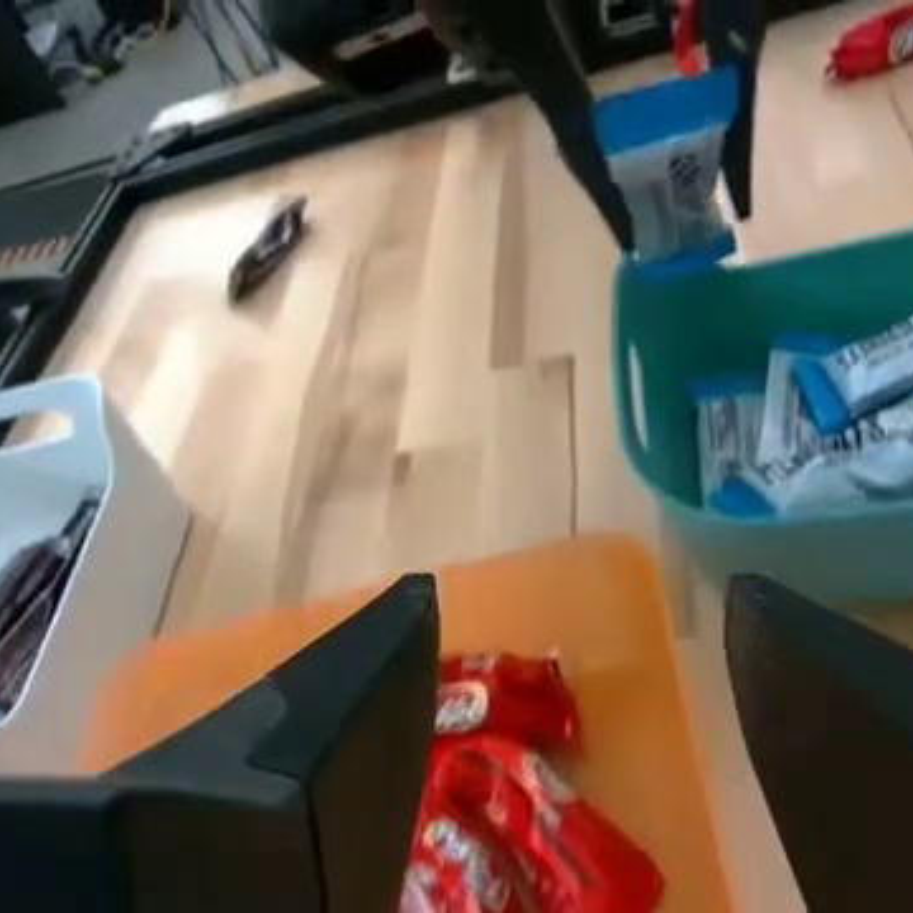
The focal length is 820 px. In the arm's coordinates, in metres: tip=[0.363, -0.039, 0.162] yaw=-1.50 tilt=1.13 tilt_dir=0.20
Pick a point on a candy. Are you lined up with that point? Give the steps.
Candy: at (673, 168)
Where the gripper would land if lowered vertically: below the picture
Offset right in the picture ≈ 0.028 m
Offset up in the picture ≈ 0.130 m
Picture right, in the arm's axes = (cos(yaw), sin(yaw)) = (cos(-1.50), sin(-1.50)) = (0.071, -0.997)
Picture up, in the arm's axes = (-sin(yaw), cos(yaw)) = (0.997, 0.071)
Move = offset right * picture right + offset up * picture up = 0.028 * (0.071, -0.997) + 0.130 * (0.997, 0.071) = (0.132, -0.019) m
New position = tip + move = (0.363, -0.039) + (0.132, -0.019) = (0.495, -0.058) m
Length of the move = sqrt(0.132^2 + (-0.019)^2) = 0.133 m
Lined up (within 0.02 m)? 0.133 >= 0.02, so no
